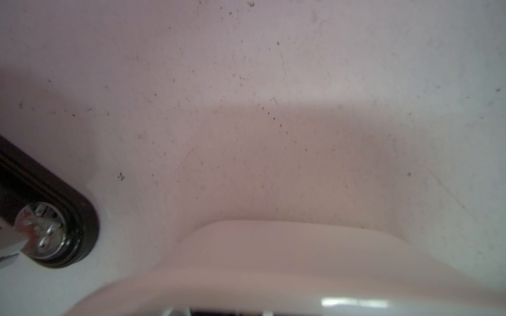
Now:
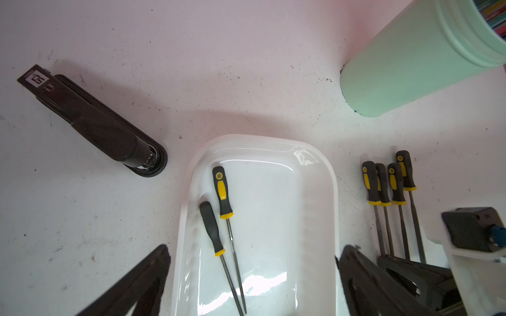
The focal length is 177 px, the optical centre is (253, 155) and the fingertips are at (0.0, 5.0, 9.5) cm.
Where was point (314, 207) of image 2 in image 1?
out of view
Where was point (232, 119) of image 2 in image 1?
[236, 124]
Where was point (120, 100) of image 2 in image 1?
out of view
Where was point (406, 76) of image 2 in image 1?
out of view
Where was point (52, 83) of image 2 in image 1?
out of view
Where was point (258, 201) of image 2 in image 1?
out of view
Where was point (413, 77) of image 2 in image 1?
out of view
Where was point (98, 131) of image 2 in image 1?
out of view
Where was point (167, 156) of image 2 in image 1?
[97, 220]
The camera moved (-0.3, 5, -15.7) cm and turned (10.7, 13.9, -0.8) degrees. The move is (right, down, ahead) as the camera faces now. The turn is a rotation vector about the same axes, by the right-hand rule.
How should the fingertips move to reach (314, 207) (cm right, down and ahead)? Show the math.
Match in image 1: out of view, so can't triangulate
Estimated depth ≈ 23.3 cm
Right of the camera ≈ 8.0 cm
Down from the camera ≈ 6.4 cm
Offset = (right, down, depth) − fingertips = (8.0, 6.4, 23.3) − (0.0, 5.0, 9.5) = (8.0, 1.4, 13.8) cm
Between the fingers? no
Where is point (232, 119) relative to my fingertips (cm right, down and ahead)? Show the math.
Match in image 1: (236, 124)
Lens distortion: small
Corrected for the turn = (236, 124) rotated by (-10.7, -13.9, 0.8) degrees = (191, 156)
Disparity in x = 191 − 232 = -41 px
Pixels from centre = 191 − 253 = -62 px
Depth = (focal length × move right − pixels from centre × move ahead) ÷ disparity = (177 × (-0.3) − (-62) × (-15.7)) ÷ (-41) = (-53.1 − 973.4) ÷ (-41) = -1026.5 ÷ (-41) = 25.0 cm
Right of the camera ≈ -3.1 cm
Down from the camera ≈ -4.8 cm
Offset = (right, down, depth) − fingertips = (-3.1, -4.8, 25.0) − (0.0, 5.0, 9.5) = (-3.1, -9.8, 15.5) cm
Between the fingers? no
